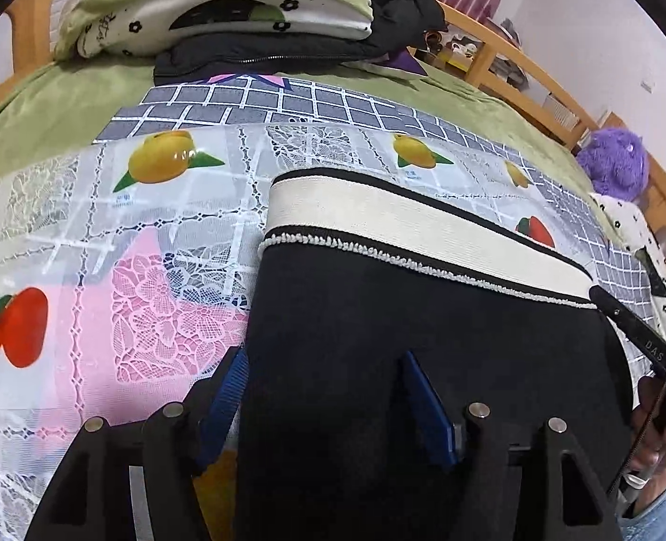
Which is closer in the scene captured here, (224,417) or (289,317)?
(224,417)

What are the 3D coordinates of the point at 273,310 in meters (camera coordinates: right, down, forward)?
(-0.023, 0.016, 0.112)

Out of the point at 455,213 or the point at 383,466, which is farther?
the point at 455,213

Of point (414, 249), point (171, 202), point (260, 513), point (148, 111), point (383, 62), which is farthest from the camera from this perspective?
point (383, 62)

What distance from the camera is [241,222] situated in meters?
0.178

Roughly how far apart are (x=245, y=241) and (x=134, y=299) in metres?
0.075

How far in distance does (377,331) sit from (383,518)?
0.245 ft

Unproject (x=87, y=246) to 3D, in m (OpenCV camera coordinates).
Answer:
(-0.151, -0.016, 0.132)

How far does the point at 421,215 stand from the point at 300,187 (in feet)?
0.198

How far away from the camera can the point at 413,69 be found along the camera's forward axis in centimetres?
48.6

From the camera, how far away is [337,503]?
0.253ft

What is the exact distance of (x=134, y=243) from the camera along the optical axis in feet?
0.477

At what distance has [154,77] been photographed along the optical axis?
0.897 ft

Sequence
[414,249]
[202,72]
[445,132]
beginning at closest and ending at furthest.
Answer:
[414,249]
[202,72]
[445,132]

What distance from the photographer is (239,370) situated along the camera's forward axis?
97 mm

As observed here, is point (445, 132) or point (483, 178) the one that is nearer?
point (483, 178)

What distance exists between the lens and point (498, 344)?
127mm

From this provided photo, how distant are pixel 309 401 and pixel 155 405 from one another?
0.239 feet

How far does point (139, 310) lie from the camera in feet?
0.411

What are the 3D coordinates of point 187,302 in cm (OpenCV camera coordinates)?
(-7.6, 1.6, 13.8)

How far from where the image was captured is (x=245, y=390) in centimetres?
9.9

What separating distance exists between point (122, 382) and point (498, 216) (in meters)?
0.350

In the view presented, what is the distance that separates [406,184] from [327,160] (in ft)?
0.246
